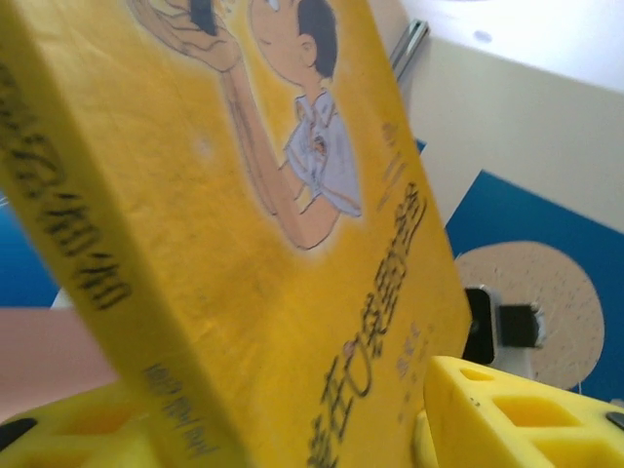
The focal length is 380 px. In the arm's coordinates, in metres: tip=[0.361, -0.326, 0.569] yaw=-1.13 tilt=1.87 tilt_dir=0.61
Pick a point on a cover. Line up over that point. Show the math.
Cover: at (245, 224)
Going straight down, the gripper lands at: (318, 376)
Offset right in the image ≈ -0.031 m
Offset up in the image ≈ -0.020 m (measured in the arm's xy plane; from this camera angle, the point appears above the landing spot)
Image right, in the arm's axes = (cos(yaw), sin(yaw)) = (cos(-1.13), sin(-1.13)) = (0.427, -0.904)
Image up, in the arm's axes = (-sin(yaw), cos(yaw)) = (0.904, 0.427)
Move = offset right · image right + offset up · image up = -0.031 · (0.427, -0.904) + (-0.020) · (0.904, 0.427) = (-0.031, 0.019) m
Target = tip + move = (0.361, -0.326) + (-0.031, 0.019) = (0.330, -0.307) m
Length of the move = √((-0.031)² + 0.019²) = 0.036 m
Already lined up (within 0.02 m)? 0.036 ≥ 0.02, so no
